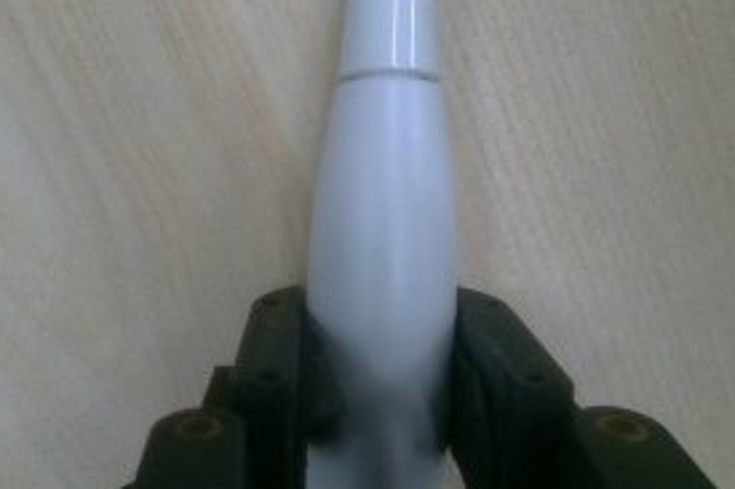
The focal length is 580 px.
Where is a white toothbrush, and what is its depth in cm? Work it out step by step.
Location: (383, 225)
Edges: (308, 292), (455, 295)
Span in pixels = √((455 - 308)² + (295 - 292)²) = 147 px
Physical span ≈ 2.2 cm
Depth = focal length · physical span / span in pixels = 580 · 2.2 / 147 = 8.7 cm
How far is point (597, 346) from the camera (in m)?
0.112
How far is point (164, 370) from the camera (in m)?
0.114
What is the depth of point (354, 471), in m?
0.085
